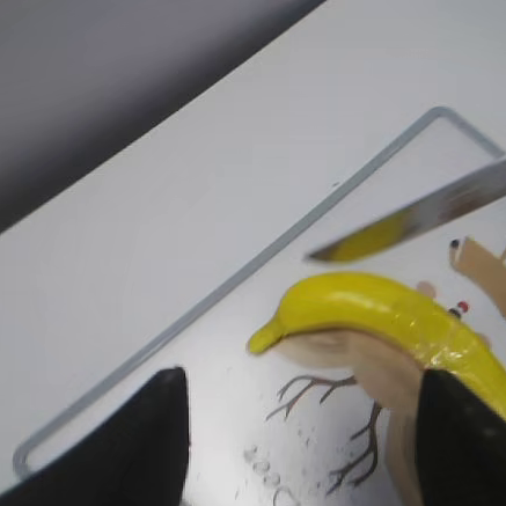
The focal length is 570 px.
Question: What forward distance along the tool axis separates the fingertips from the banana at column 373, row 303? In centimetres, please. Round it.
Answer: 19

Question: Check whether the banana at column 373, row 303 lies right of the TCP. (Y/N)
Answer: Y.

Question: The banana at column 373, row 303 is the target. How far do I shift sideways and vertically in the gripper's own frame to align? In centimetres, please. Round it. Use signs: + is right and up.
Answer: (4, -6)

